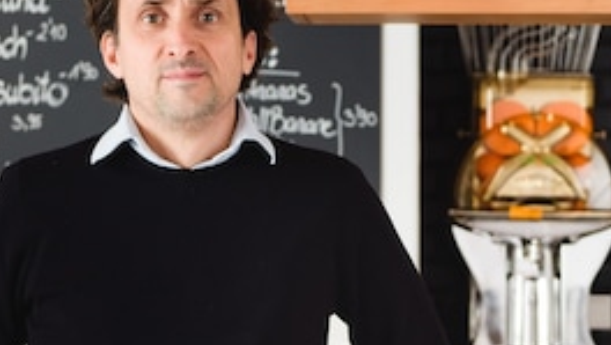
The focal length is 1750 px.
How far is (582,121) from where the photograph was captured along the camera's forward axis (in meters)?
4.92

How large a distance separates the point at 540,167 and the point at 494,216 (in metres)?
0.19

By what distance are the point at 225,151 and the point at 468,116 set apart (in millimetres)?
3079

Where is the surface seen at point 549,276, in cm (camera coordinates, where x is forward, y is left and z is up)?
(476, -67, -28)

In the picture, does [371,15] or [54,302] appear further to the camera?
[371,15]

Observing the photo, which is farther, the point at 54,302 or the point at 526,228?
the point at 526,228

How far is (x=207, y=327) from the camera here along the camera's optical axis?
2116 mm

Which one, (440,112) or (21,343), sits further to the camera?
(440,112)

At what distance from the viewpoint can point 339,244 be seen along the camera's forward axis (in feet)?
7.27

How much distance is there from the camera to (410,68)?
4482mm

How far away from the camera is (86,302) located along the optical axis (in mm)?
2138

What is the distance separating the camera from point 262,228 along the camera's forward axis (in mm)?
2174

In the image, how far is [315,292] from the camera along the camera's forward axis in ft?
7.14

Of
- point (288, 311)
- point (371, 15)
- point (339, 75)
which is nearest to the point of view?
point (288, 311)

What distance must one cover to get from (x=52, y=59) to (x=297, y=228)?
2.49 m

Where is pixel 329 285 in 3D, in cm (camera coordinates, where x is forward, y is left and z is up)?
(220, -3, -14)

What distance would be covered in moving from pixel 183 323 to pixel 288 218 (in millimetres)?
188

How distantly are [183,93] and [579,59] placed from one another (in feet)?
9.85

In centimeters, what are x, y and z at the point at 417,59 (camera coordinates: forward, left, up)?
(449, -29, 29)

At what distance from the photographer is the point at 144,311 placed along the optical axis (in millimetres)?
2122

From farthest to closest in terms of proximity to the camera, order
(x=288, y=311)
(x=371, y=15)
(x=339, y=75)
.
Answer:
(x=339, y=75), (x=371, y=15), (x=288, y=311)

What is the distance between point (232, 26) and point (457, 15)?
1.87 feet

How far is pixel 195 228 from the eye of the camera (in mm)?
2164
